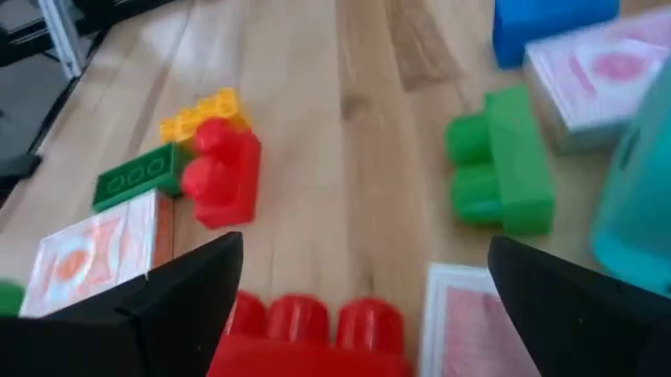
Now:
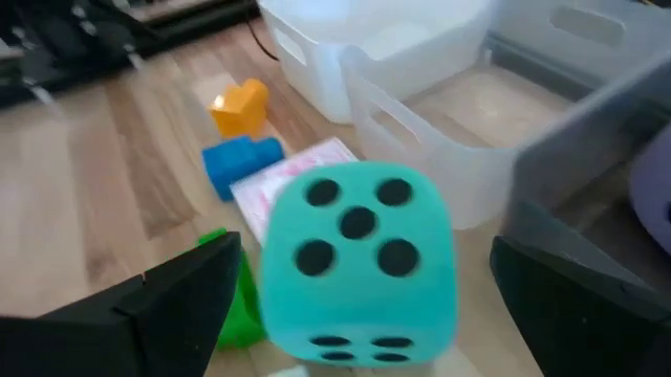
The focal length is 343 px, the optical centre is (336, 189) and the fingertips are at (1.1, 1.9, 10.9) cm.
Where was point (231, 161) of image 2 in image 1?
[536, 11]
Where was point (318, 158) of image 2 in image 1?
out of view
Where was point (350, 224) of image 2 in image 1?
out of view
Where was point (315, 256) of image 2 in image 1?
out of view
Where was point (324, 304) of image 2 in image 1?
out of view
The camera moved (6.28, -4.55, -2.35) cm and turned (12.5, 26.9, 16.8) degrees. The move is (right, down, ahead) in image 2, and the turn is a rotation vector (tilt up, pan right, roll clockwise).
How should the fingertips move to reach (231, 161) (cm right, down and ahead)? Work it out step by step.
Same point in image 1: (536, 11)
Lens distortion: small
With the camera's turn undone = (536, 11) rotated by (-12.5, -26.9, -16.8) degrees = (312, 92)
Disparity in x = 312 − 231 = 81 px
Pixels from centre = 312 − 336 = -24 px
Depth = (focal length × move right − pixels from centre × move ahead) ÷ disparity = (343 × 6.28 − (-24) × (-2.35)) ÷ 81 = (2154.04 − 56.4) ÷ 81 = 2097.64 ÷ 81 = 25.9 cm
Right of the camera = (x − centre x) × depth ÷ focal length = (231 − 336) × 25.9 ÷ 343 = -7.9 cm
Down from the camera = (y − centre y) × depth ÷ focal length = (161 − 189) × 25.9 ÷ 343 = -2.1 cm
Offset = (right, down, depth) − fingertips = (-7.9, -2.1, 25.9) − (1.1, 1.9, 10.9) = (-9.0, -4.0, 15.0) cm
Between the fingers? no
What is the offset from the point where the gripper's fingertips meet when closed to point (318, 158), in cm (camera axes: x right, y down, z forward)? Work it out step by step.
Same point in image 1: out of view, so can't triangulate
Estimated depth ≈ 25.9 cm
Right of the camera = (x − centre x) × depth ÷ focal length = (318 − 336) × 25.9 ÷ 343 = -1.4 cm
Down from the camera = (y − centre y) × depth ÷ focal length = (158 − 189) × 25.9 ÷ 343 = -2.3 cm
Offset = (right, down, depth) − fingertips = (-1.4, -2.3, 25.9) − (1.1, 1.9, 10.9) = (-2.5, -4.2, 15.0) cm
Between the fingers? no
